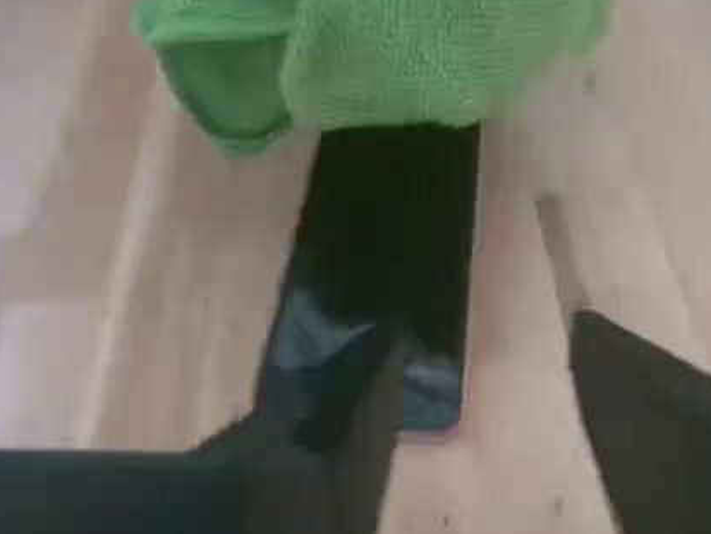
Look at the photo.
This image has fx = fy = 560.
Question: Across and up/down, how far is the cloth seen at [378, 14] from where the TCP is pointing in cm? No need to be exact.
Answer: 2 cm left and 6 cm up in the gripper's frame.

Question: Estimate the distance from the camera to the cloth seen at [378, 14]. Report lengths in cm. No need to be exact.
Answer: It's about 12 cm away.

